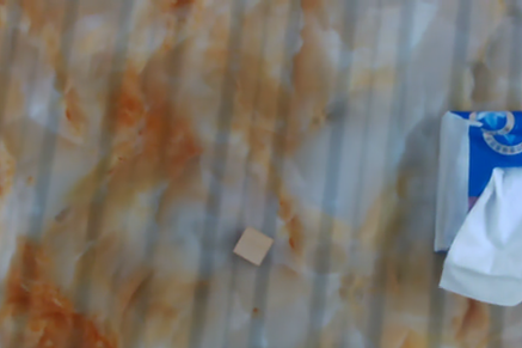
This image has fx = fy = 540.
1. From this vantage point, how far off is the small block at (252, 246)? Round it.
The camera is 35 cm from the small block at (252, 246).
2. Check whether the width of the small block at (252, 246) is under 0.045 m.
Yes.
